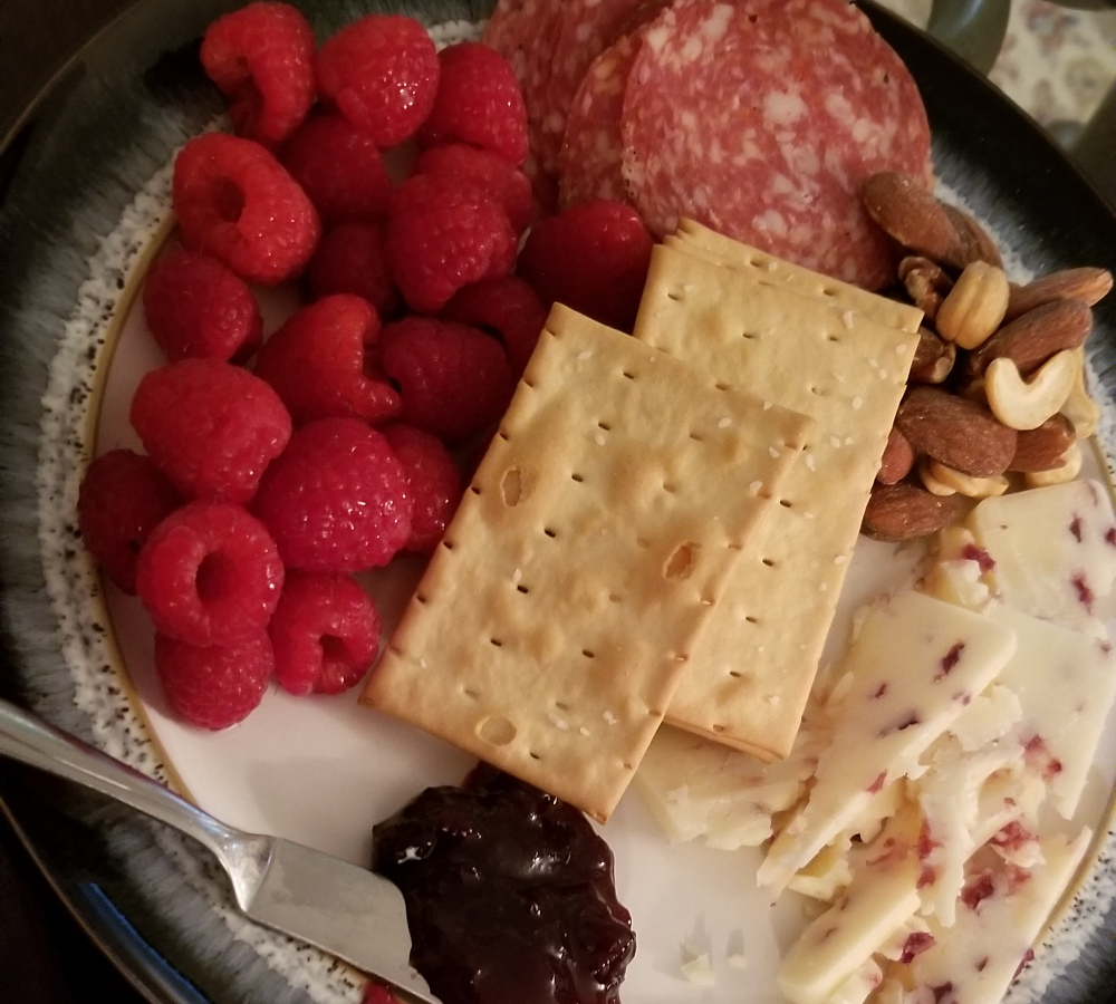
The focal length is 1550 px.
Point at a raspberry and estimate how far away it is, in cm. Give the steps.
Location: (210, 426)
Edge pixels: (137, 387), (270, 460)
Apparent span = sqrt((270 - 137)^2 + (460 - 387)^2) = 152 px
Real span: about 2.0 cm
Distance = focal length * real span / apparent span = 1550 * 2.0 / 152 = 20.4 cm
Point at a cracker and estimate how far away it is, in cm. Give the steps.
Location: (814, 492)
Edge pixels: (773, 755), (782, 287)
Apparent span = sqrt((782 - 773)^2 + (755 - 287)^2) = 468 px
Real span: about 7.2 cm
Distance = focal length * real span / apparent span = 1550 * 7.2 / 468 = 23.8 cm
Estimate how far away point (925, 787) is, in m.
0.233
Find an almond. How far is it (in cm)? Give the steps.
Location: (1035, 337)
Edge pixels: (964, 368), (1092, 312)
Apparent span = sqrt((1092 - 964)^2 + (368 - 312)^2) = 140 px
Real span: about 2.2 cm
Distance = focal length * real span / apparent span = 1550 * 2.2 / 140 = 24.4 cm
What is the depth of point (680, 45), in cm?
25.1
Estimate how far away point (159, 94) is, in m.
0.236
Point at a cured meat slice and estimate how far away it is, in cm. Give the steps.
Location: (596, 129)
Edge pixels: (578, 201), (621, 38)
Apparent span = sqrt((621 - 578)^2 + (201 - 38)^2) = 169 px
Real span: about 2.7 cm
Distance = focal length * real span / apparent span = 1550 * 2.7 / 169 = 24.8 cm
